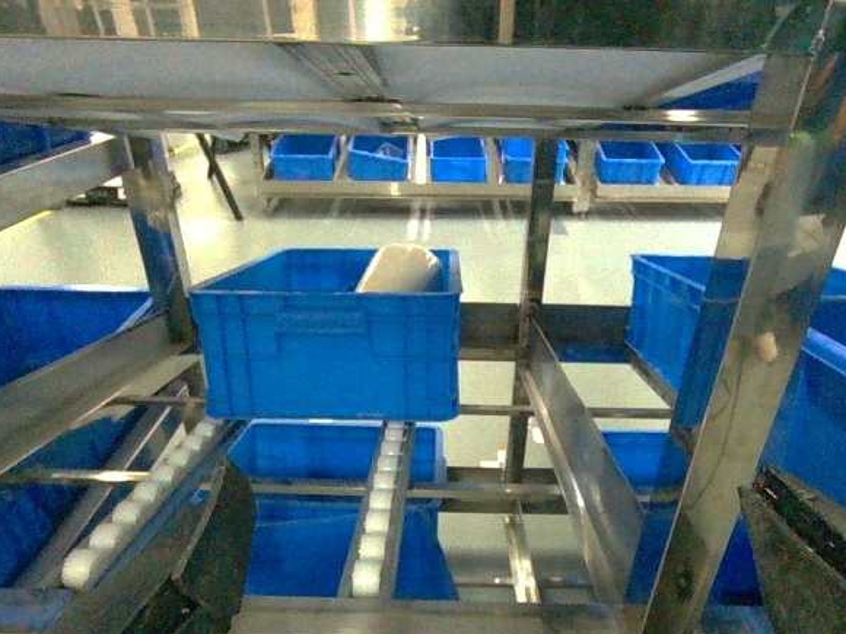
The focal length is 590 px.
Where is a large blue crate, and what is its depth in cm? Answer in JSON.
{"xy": [299, 346], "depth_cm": 70.1}
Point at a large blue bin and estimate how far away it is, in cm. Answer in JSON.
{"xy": [24, 327], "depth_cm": 121.1}
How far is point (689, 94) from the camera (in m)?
0.395
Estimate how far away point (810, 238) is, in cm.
26.4
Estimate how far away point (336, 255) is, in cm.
107.6
